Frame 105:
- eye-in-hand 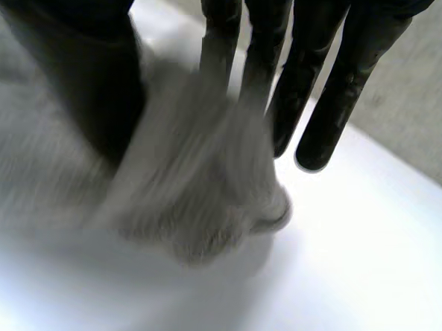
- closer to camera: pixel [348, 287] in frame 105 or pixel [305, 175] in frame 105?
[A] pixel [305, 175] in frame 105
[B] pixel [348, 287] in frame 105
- B
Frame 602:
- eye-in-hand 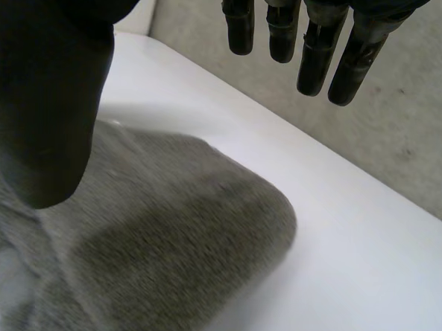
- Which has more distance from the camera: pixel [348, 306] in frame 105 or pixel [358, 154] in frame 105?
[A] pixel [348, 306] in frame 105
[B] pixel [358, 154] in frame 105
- B
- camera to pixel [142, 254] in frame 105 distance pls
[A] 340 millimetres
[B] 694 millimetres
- A
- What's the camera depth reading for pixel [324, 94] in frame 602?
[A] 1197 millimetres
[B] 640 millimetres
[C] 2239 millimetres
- B
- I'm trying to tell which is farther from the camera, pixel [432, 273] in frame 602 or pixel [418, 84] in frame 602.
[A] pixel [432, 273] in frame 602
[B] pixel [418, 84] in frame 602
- B
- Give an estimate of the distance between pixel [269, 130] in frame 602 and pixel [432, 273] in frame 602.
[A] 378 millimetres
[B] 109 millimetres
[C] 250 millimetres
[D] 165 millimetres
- A
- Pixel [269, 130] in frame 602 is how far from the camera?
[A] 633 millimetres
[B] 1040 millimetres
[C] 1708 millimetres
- A
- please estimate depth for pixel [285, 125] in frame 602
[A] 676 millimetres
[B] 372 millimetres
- A
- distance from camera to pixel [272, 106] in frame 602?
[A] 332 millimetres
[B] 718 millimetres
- B
